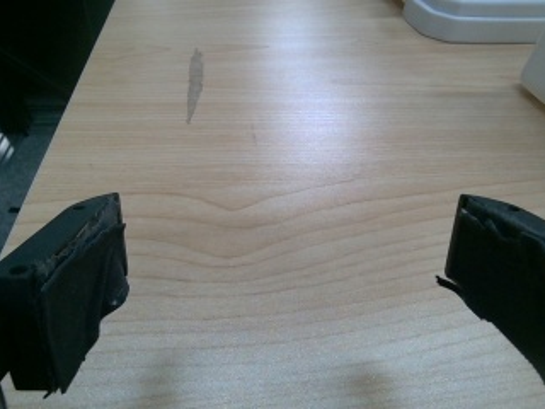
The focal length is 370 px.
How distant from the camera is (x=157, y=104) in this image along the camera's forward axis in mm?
226

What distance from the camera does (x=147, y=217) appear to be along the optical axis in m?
0.164

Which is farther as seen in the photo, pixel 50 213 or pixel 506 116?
pixel 506 116

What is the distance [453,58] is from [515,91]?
0.053 metres

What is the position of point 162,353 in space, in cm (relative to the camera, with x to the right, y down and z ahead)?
(-3.7, 5.1, 12.3)

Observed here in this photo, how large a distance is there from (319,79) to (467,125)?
9.9 centimetres

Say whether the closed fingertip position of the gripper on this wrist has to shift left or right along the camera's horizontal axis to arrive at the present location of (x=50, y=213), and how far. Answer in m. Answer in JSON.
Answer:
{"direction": "left", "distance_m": 0.103}

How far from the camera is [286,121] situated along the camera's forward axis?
8.76 inches

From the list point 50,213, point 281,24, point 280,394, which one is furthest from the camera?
point 281,24

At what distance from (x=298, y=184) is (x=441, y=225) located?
0.225 feet

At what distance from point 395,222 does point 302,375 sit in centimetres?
8.5

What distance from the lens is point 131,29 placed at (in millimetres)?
297

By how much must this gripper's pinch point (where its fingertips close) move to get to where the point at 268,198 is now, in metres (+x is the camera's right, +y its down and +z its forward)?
(-0.005, -0.010, 0.064)

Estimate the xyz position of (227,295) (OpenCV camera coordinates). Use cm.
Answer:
(-1.7, 3.5, 14.0)

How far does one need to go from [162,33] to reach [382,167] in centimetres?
21.3

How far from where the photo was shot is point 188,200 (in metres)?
0.173

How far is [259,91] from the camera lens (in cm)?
24.5

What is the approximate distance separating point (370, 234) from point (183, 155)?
103 mm

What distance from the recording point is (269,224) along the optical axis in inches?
6.58

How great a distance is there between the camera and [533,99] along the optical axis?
259 millimetres

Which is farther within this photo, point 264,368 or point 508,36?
point 508,36

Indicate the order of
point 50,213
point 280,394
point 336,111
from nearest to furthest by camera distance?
point 280,394 < point 50,213 < point 336,111

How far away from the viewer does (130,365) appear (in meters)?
0.119

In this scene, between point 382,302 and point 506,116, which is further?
point 506,116

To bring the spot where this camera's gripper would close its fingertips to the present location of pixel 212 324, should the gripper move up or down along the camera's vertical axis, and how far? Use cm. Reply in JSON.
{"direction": "down", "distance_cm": 3.6}

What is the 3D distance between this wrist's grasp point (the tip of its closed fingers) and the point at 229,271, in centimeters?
4.4

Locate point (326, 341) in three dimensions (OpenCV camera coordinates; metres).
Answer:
(0.019, 0.049, 0.132)
